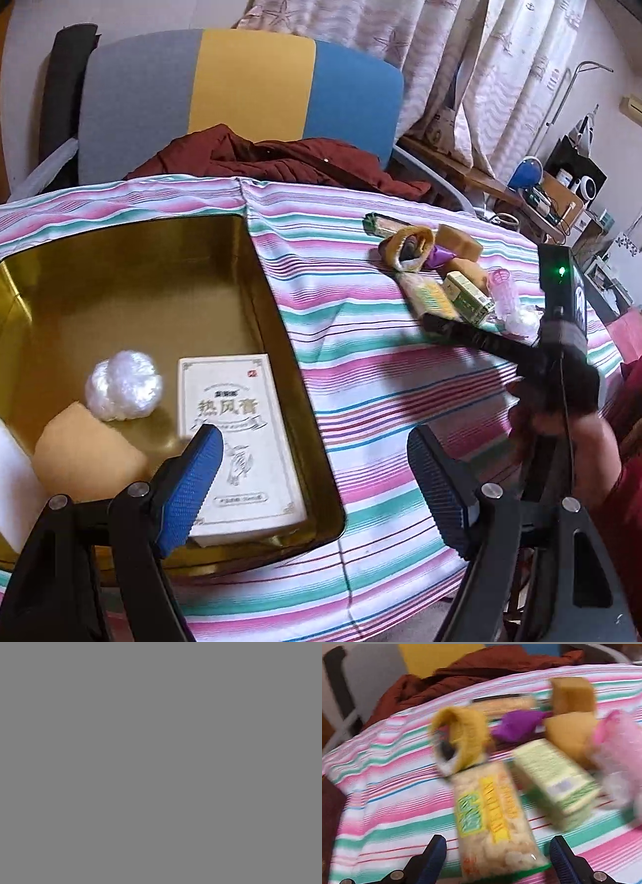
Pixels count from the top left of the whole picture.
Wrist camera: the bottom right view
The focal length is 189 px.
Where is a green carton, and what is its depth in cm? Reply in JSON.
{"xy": [556, 778], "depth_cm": 11.8}
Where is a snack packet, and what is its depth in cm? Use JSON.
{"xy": [495, 821], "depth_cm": 11.8}
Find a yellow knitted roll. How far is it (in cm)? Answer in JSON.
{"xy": [461, 739], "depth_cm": 14.1}
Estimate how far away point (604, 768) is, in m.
0.114
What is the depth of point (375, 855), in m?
0.142
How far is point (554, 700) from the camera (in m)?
0.186
